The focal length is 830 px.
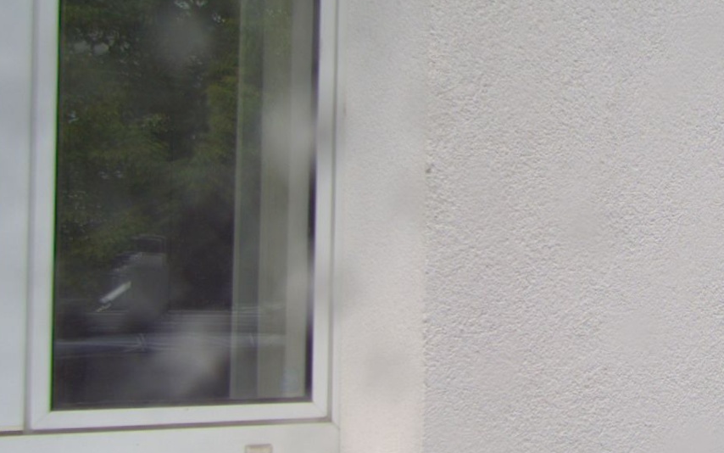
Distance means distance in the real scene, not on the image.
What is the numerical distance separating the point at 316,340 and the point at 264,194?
0.69 metres

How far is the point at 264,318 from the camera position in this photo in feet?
7.09

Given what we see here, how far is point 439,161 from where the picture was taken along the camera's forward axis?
149 cm

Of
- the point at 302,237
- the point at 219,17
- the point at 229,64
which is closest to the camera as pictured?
the point at 302,237

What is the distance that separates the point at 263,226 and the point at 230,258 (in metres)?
0.19

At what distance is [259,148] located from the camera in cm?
214

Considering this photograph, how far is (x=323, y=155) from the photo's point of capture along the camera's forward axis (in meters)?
1.75

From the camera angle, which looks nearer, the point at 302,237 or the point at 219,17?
the point at 302,237

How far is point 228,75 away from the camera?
229 centimetres

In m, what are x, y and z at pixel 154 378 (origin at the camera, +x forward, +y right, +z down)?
(5.79, -1.34, 0.98)

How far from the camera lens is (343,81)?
1536mm

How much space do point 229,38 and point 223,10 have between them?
0.22 ft

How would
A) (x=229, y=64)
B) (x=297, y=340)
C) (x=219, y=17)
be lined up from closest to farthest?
(x=297, y=340)
(x=219, y=17)
(x=229, y=64)

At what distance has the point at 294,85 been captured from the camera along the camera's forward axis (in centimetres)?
181

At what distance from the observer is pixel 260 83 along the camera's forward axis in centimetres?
216

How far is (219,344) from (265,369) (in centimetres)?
23

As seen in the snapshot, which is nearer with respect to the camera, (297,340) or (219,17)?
(297,340)

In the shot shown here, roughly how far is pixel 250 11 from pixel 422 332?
1.09m

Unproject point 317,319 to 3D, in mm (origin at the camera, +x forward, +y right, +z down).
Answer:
(1503, -74, 160)

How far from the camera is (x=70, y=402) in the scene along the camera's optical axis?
6.00 m

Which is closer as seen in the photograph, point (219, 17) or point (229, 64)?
point (219, 17)

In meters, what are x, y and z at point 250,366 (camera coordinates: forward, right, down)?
(2.16, -0.27, 0.34)

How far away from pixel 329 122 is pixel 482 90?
0.29m
